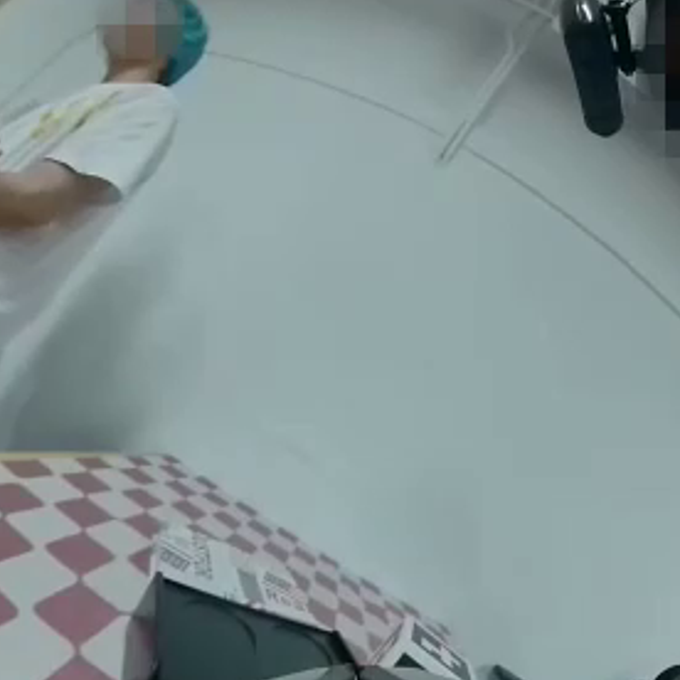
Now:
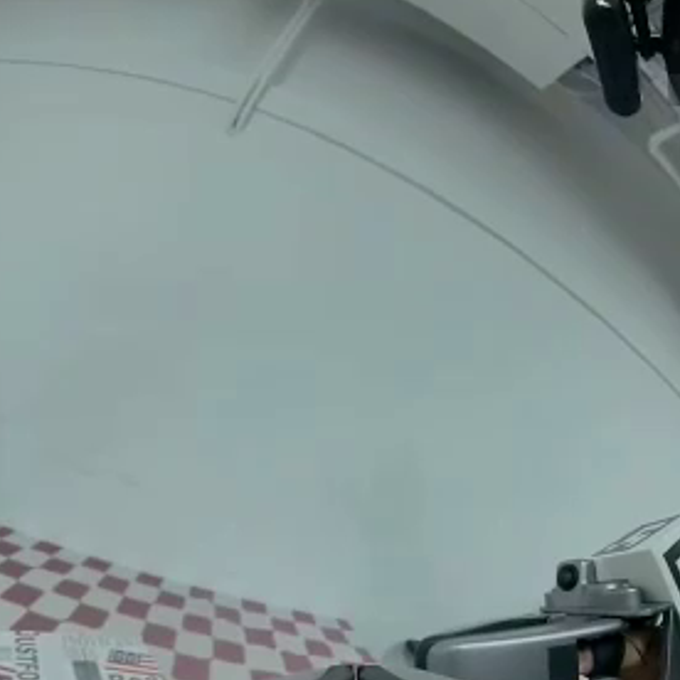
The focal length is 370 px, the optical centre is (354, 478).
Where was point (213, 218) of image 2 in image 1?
[412, 237]
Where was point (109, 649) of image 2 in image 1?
[265, 570]
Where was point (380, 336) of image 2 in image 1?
[541, 370]
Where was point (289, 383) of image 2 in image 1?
[453, 395]
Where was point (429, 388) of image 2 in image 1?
[577, 428]
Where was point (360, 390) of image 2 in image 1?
[514, 416]
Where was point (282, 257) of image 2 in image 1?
[467, 283]
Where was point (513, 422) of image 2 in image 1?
[647, 479]
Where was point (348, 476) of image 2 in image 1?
[485, 491]
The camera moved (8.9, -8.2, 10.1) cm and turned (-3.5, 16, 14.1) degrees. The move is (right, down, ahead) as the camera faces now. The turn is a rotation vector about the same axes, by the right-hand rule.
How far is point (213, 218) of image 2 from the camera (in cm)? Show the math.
Same point in image 1: (412, 237)
Lens distortion: too large to triangulate
Depth ≈ 84.2 cm
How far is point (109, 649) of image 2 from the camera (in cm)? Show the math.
Same point in image 1: (265, 570)
Lens distortion: too large to triangulate
Depth ≈ 47.6 cm
